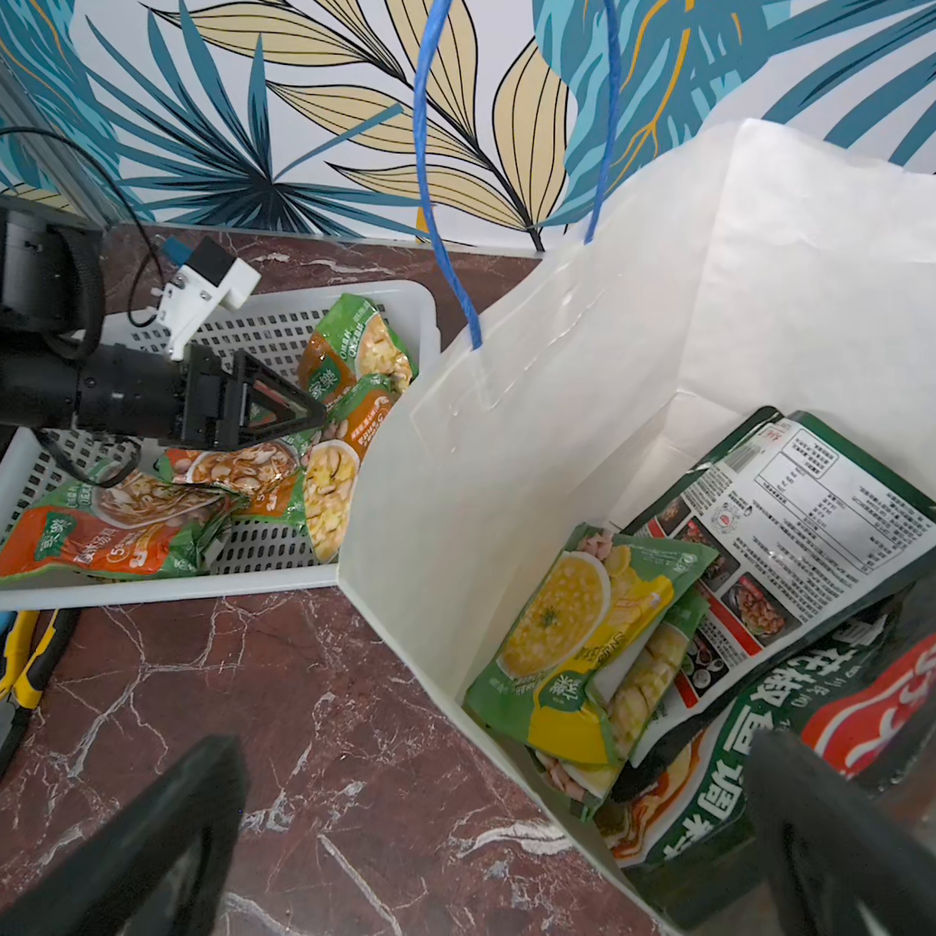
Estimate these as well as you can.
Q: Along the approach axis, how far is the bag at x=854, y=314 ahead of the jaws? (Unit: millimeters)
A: That'd be 228 mm.
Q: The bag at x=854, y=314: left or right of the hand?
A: Right for the bag at x=854, y=314.
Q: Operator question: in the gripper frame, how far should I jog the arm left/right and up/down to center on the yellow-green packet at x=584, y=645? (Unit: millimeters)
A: Shift 57 mm right and 168 mm down.
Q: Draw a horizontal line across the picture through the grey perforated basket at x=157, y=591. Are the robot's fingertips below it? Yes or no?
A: Yes.
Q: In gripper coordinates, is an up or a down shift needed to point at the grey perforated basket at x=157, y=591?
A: It's down.
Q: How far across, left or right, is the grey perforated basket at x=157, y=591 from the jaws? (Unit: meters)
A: 0.227 m left, more or less.
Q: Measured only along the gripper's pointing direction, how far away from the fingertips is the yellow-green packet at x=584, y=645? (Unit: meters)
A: Around 0.193 m to go.
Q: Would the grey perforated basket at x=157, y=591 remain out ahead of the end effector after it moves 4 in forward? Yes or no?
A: yes
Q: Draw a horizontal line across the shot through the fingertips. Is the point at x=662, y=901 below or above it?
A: In the shot, the point at x=662, y=901 is below the fingertips.
